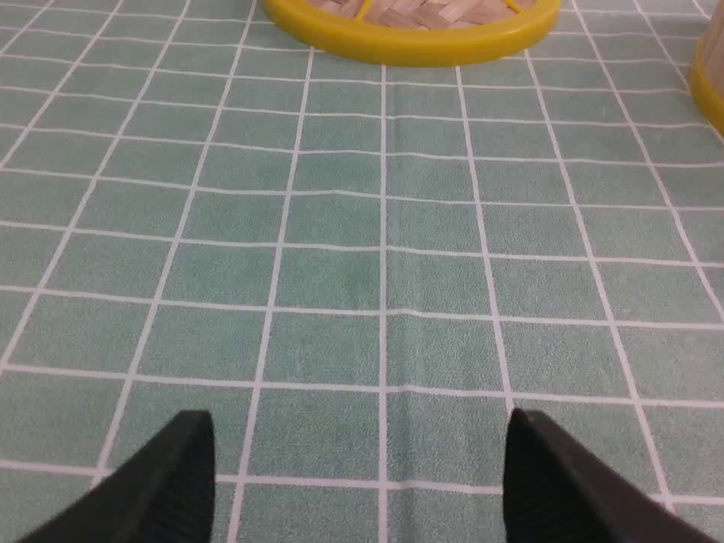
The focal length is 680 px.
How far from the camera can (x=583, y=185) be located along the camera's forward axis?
14.77 inches

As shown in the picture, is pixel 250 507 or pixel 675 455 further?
pixel 675 455

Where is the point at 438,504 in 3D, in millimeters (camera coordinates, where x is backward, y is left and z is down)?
(-232, -26, 79)

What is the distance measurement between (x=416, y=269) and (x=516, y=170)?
4.13 inches

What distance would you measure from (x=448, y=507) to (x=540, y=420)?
0.132 meters

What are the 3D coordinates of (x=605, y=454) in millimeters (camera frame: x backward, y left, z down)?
(-251, -88, 67)

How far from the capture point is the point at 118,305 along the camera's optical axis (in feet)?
0.947

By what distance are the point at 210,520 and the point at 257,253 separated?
21.4 centimetres

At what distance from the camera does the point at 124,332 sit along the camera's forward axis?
0.278 m

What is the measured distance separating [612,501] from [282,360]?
0.197 meters

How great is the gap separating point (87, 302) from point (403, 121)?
0.707ft

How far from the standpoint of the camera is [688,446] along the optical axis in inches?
10.11

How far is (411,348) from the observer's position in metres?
0.282

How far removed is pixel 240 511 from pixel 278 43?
34.9 centimetres

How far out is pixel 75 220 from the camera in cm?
32.7

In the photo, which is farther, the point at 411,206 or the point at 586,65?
the point at 586,65

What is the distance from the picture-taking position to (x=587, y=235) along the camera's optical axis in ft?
1.127

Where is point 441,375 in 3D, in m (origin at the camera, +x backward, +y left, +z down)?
(-0.272, -0.032, 0.041)

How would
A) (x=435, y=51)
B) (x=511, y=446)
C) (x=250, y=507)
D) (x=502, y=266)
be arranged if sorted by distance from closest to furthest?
(x=511, y=446), (x=250, y=507), (x=502, y=266), (x=435, y=51)

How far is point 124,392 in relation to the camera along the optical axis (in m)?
0.256

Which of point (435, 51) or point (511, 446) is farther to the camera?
point (435, 51)

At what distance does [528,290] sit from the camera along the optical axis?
312 millimetres

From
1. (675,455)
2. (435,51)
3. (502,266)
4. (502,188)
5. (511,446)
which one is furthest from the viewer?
(435,51)
